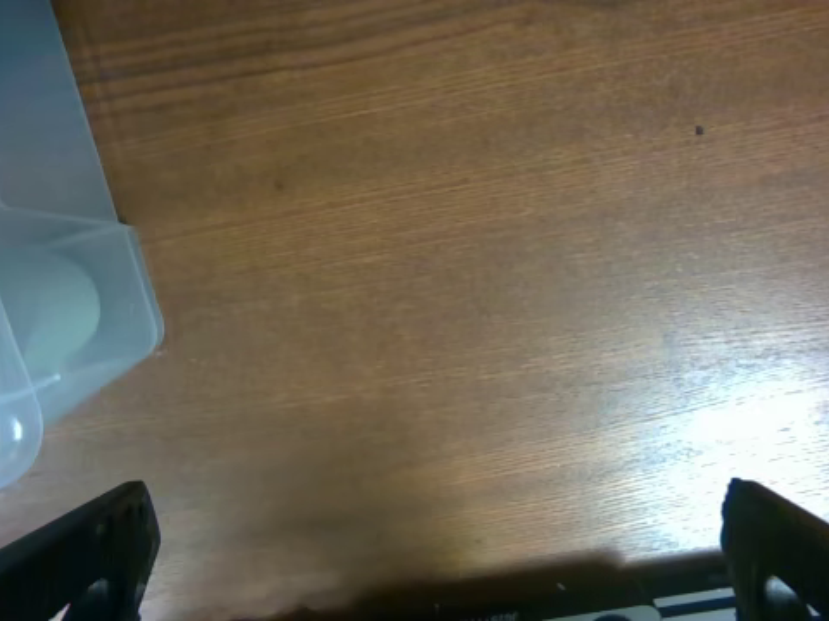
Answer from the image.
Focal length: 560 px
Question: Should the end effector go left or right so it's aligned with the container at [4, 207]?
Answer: For the container at [4, 207], it's left.

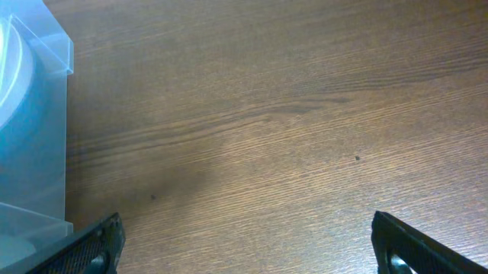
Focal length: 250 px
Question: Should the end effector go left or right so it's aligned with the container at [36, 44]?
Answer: For the container at [36, 44], it's left.

